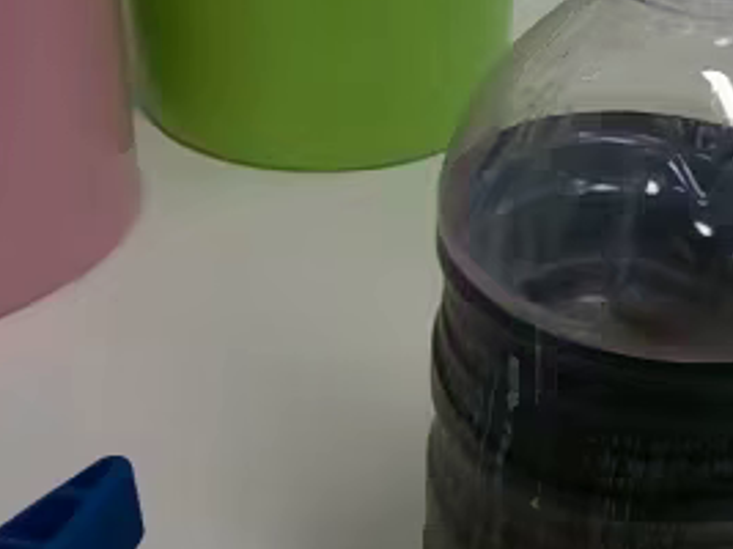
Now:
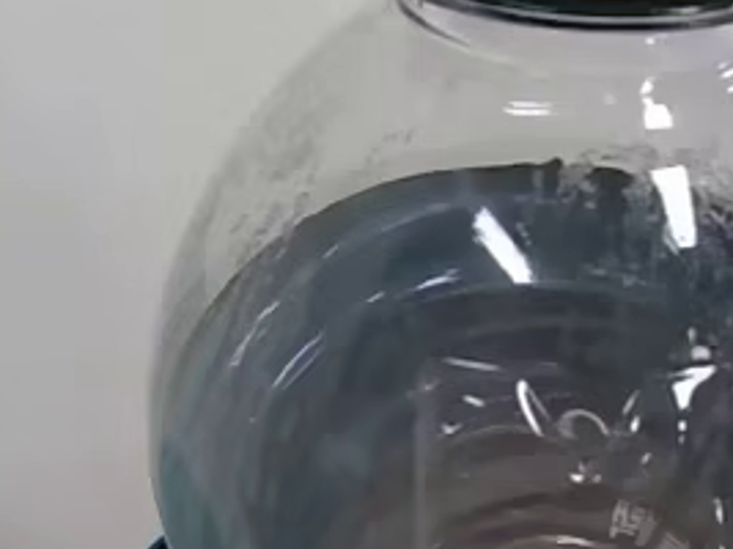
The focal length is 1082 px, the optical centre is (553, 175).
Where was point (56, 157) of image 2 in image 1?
out of view
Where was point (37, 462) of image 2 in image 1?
out of view
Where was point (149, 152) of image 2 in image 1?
out of view
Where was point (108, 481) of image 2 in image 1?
out of view
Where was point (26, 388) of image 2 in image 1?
out of view
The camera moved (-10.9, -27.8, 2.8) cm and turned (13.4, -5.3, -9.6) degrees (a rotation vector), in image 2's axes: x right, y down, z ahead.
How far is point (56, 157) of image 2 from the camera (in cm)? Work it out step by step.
Match in image 1: out of view, so can't triangulate
Estimated depth ~ 30.6 cm
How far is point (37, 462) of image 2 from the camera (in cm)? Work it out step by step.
Match in image 1: out of view, so can't triangulate
Estimated depth ~ 34.0 cm
